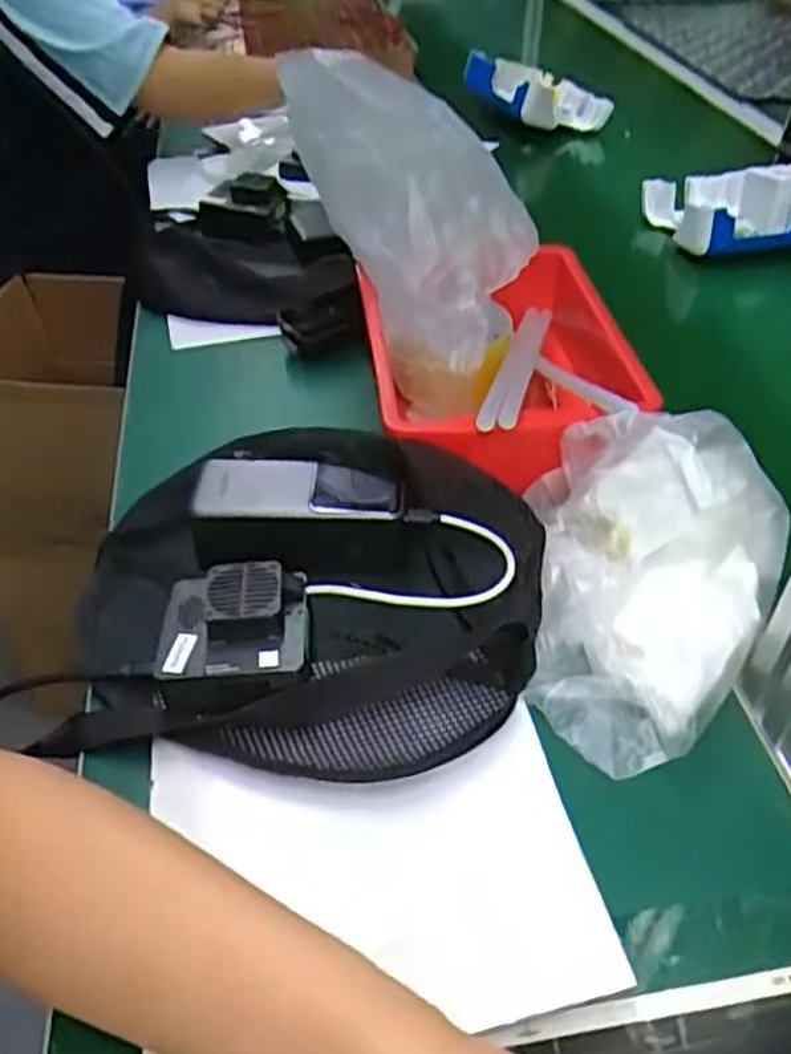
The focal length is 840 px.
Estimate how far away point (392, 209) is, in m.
0.600
